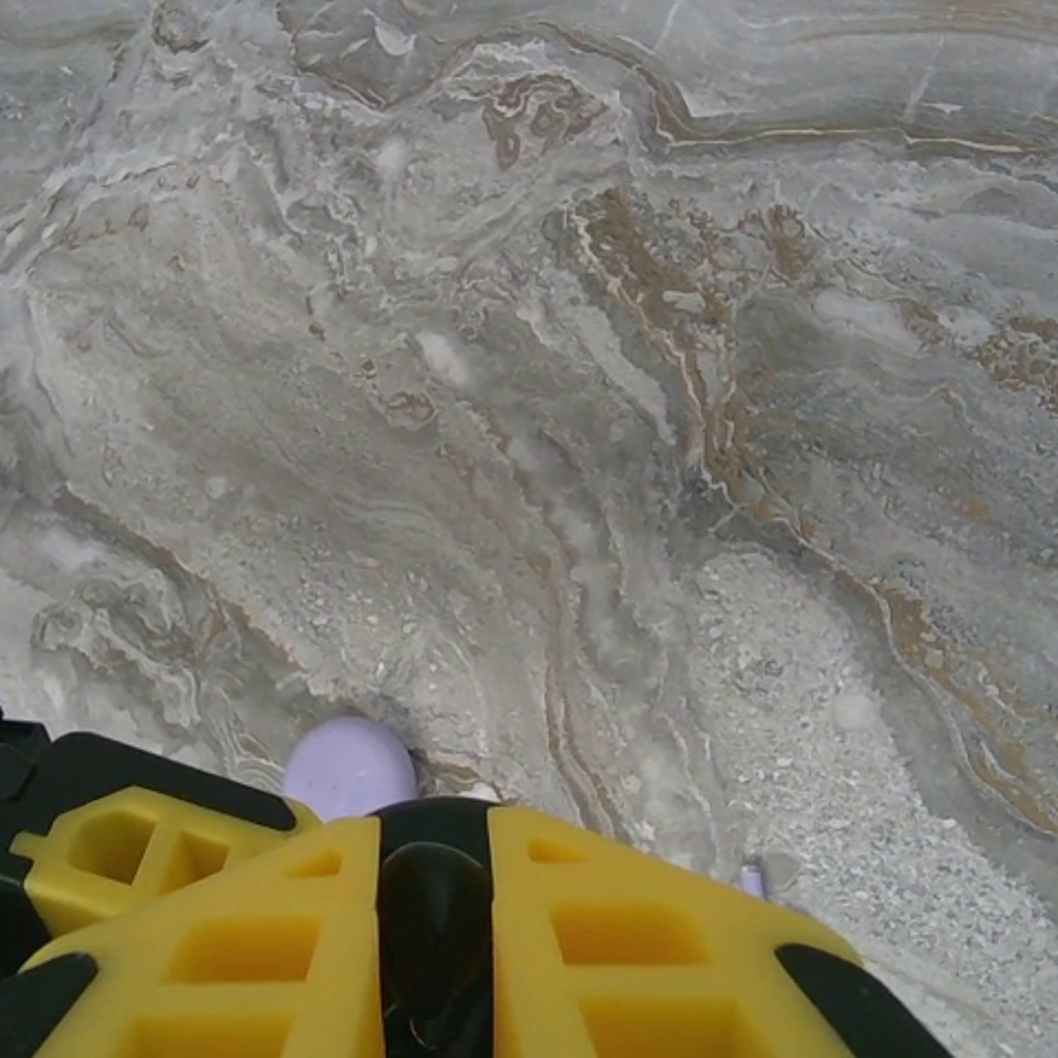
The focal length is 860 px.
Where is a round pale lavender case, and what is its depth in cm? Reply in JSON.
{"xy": [349, 770], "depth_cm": 30.0}
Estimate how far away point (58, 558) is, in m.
0.400
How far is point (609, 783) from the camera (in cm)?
28.8
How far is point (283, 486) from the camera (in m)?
0.367
